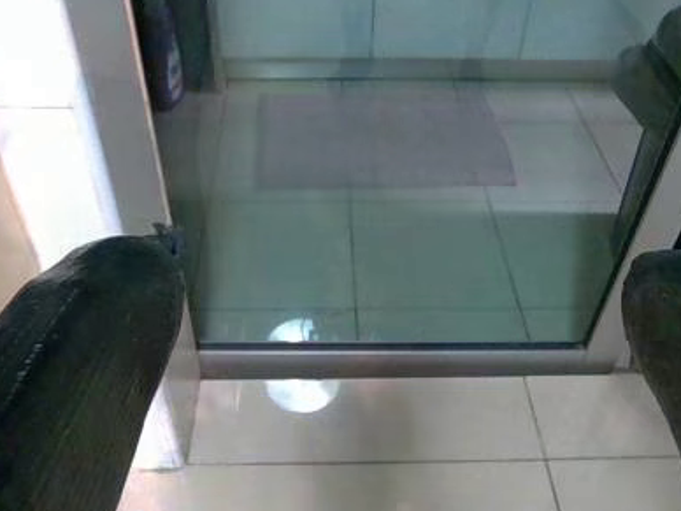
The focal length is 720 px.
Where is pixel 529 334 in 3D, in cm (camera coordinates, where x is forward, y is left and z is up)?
(104.4, -27.4, -11.4)

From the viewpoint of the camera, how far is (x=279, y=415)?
0.960 m

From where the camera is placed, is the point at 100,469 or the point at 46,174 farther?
the point at 46,174

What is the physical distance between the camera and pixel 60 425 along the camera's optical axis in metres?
0.066

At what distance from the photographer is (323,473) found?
92.0 centimetres

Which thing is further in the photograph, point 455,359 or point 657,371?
point 455,359

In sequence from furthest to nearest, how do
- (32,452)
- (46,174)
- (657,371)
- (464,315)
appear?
(464,315)
(46,174)
(657,371)
(32,452)

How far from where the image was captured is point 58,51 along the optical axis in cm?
48.1

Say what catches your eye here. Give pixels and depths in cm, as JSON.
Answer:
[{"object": "bottle", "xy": [164, 50], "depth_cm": 72.1}]

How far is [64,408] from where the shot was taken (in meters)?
0.067

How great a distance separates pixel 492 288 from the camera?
0.981m

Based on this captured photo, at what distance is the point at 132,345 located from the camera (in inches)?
3.21

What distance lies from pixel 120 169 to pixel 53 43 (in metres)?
0.137

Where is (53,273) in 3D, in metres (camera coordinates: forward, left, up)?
(0.082, 0.033, -0.002)

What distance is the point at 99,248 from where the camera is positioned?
3.48 inches

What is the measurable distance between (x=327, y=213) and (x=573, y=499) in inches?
18.49

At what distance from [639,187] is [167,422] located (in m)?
0.621

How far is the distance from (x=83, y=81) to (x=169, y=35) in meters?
0.229
